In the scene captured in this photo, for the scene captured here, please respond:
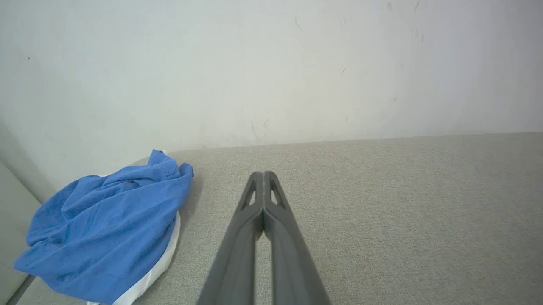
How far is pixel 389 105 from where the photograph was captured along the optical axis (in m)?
0.573

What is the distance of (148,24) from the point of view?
450 millimetres

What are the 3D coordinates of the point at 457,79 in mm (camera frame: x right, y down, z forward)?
(497, -219, 532)

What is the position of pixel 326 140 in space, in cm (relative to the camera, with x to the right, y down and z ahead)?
(16.8, -6.4, 63.0)

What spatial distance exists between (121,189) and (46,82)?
49.2cm

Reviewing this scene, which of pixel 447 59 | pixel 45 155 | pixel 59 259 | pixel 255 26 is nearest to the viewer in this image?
pixel 59 259

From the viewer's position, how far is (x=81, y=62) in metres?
0.487

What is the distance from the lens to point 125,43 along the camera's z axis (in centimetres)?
46.9

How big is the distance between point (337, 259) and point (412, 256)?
8.3 cm

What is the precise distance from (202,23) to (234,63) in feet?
0.346

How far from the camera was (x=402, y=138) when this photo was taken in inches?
18.33

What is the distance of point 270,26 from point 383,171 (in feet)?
1.271

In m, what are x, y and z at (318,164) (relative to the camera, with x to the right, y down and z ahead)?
(0.087, 0.007, 0.382)

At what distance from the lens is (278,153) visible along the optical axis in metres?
0.434

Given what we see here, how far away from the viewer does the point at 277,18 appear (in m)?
0.451

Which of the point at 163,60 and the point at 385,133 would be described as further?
the point at 385,133

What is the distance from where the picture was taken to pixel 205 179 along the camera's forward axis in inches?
14.61

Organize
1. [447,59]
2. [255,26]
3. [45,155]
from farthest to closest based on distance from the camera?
1. [45,155]
2. [447,59]
3. [255,26]

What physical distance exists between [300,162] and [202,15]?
0.382 m

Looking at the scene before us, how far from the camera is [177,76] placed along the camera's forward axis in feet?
1.692

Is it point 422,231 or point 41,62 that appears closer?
point 422,231

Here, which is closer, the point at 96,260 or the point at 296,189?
the point at 96,260

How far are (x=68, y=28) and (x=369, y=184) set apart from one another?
2.334ft
